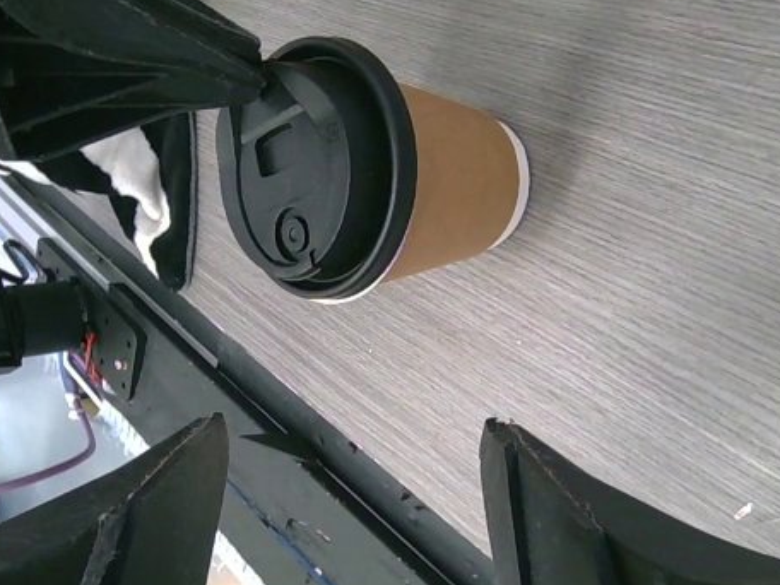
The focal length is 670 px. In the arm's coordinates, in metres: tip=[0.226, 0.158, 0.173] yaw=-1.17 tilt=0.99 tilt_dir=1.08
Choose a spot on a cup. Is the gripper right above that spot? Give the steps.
Cup: pixel (361, 180)
Going straight down, the gripper lands at: (641, 354)
Offset right in the image ≈ -0.046 m
Offset up in the image ≈ 0.062 m
Image right, in the arm's axes = (cos(yaw), sin(yaw)) = (cos(-1.17), sin(-1.17)) = (0.390, -0.921)
Image up, in the arm's axes = (-sin(yaw), cos(yaw)) = (0.921, 0.390)
Move = offset right × image right + offset up × image up = -0.046 × (0.390, -0.921) + 0.062 × (0.921, 0.390) = (0.039, 0.067) m
New position = tip + move = (0.226, 0.158) + (0.039, 0.067) = (0.265, 0.225) m
Length of the move = √(0.039² + 0.067²) = 0.078 m
Lined up (within 0.02 m)? 0.078 ≥ 0.02, so no
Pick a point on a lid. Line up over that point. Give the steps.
Lid: pixel (320, 154)
Going straight down, the gripper lands at: (641, 354)
Offset right in the image ≈ -0.060 m
Offset up in the image ≈ 0.070 m
Image right, in the arm's axes = (cos(yaw), sin(yaw)) = (cos(-1.17), sin(-1.17)) = (0.390, -0.921)
Image up, in the arm's axes = (-sin(yaw), cos(yaw)) = (0.921, 0.390)
Move = offset right × image right + offset up × image up = -0.060 × (0.390, -0.921) + 0.070 × (0.921, 0.390) = (0.041, 0.083) m
New position = tip + move = (0.226, 0.158) + (0.041, 0.083) = (0.267, 0.241) m
Length of the move = √(0.041² + 0.083²) = 0.093 m
Already lined up (within 0.02 m)? 0.093 ≥ 0.02, so no
